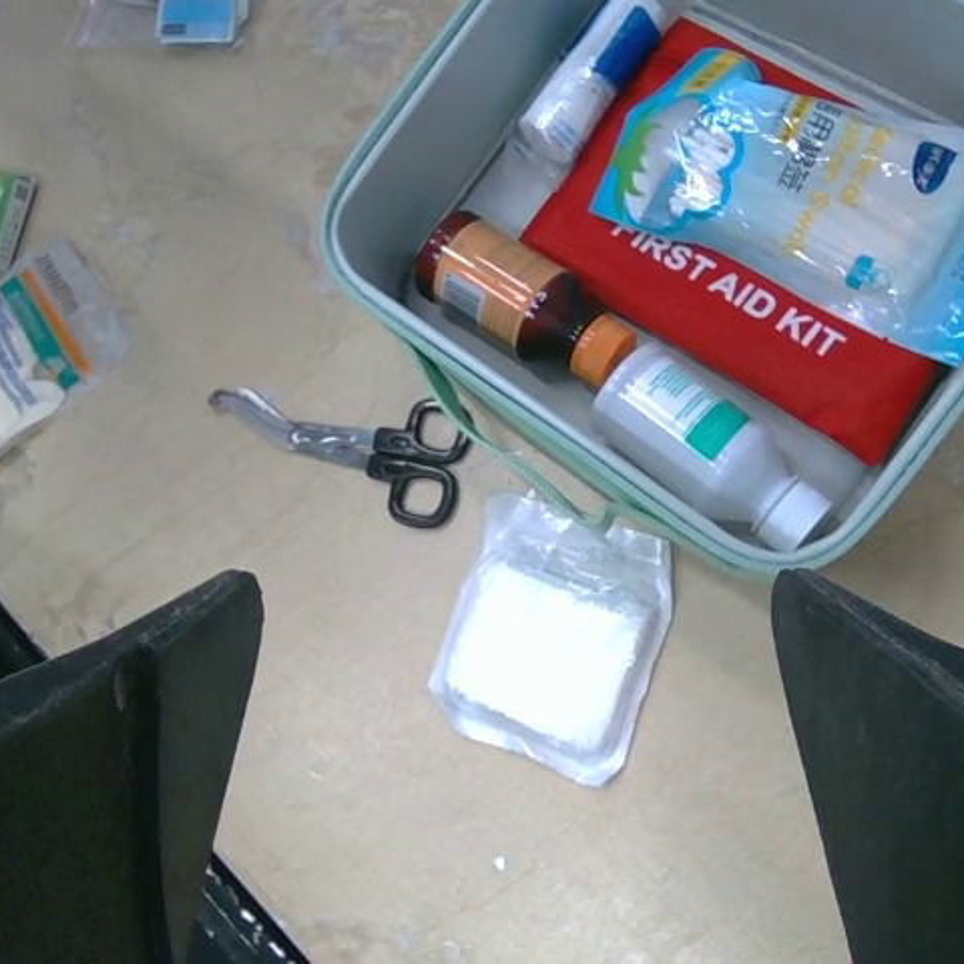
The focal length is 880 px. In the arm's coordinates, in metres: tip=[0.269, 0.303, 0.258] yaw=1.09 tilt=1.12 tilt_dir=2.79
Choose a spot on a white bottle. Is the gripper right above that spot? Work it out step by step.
White bottle: at (599, 81)
Where the gripper would land: (665, 643)
Offset right in the image ≈ -0.016 m
Offset up in the image ≈ 0.250 m
Image right, in the arm's axes = (cos(yaw), sin(yaw)) = (cos(1.09), sin(1.09)) = (0.462, 0.887)
Image up, in the arm's axes = (-sin(yaw), cos(yaw)) = (-0.887, 0.462)
Move = offset right * image right + offset up * image up = -0.016 * (0.462, 0.887) + 0.250 * (-0.887, 0.462) = (-0.229, 0.101) m
New position = tip + move = (0.269, 0.303) + (-0.229, 0.101) = (0.040, 0.404) m
Distance to move = sqrt((-0.229)^2 + 0.101^2) = 0.250 m
Lined up (within 0.02 m)? 0.250 >= 0.02, so no
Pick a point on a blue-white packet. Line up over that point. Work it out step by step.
Blue-white packet: at (878, 209)
Where the gripper would land: (665, 643)
Offset right in the image ≈ 0.097 m
Offset up in the image ≈ 0.171 m
Image right, in the arm's axes = (cos(yaw), sin(yaw)) = (cos(1.09), sin(1.09)) = (0.462, 0.887)
Image up, in the arm's axes = (-sin(yaw), cos(yaw)) = (-0.887, 0.462)
Move = offset right * image right + offset up * image up = 0.097 * (0.462, 0.887) + 0.171 * (-0.887, 0.462) = (-0.107, 0.165) m
New position = tip + move = (0.269, 0.303) + (-0.107, 0.165) = (0.162, 0.468) m
Distance to move = sqrt((-0.107)^2 + 0.165^2) = 0.197 m
Lined up to begin with (within 0.02 m)? 0.197 >= 0.02, so no
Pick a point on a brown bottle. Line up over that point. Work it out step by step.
Brown bottle: at (499, 286)
Where the gripper would land: (665, 643)
Offset right in the image ≈ -0.060 m
Offset up in the image ≈ 0.149 m
Image right, in the arm's axes = (cos(yaw), sin(yaw)) = (cos(1.09), sin(1.09)) = (0.462, 0.887)
Image up, in the arm's axes = (-sin(yaw), cos(yaw)) = (-0.887, 0.462)
Move = offset right * image right + offset up * image up = -0.060 * (0.462, 0.887) + 0.149 * (-0.887, 0.462) = (-0.160, 0.016) m
New position = tip + move = (0.269, 0.303) + (-0.160, 0.016) = (0.109, 0.319) m
Distance to move = sqrt((-0.160)^2 + 0.016^2) = 0.161 m
Lined up to begin with (within 0.02 m)? 0.161 >= 0.02, so no
